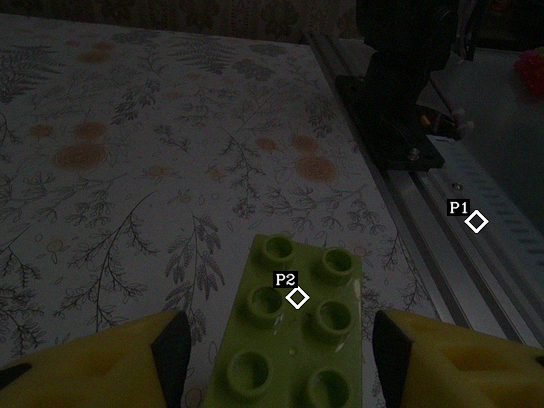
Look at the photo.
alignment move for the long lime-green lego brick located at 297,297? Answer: right by 4 mm and up by 15 mm
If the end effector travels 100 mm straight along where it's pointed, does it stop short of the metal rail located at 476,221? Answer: yes
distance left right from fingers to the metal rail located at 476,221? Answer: right by 168 mm
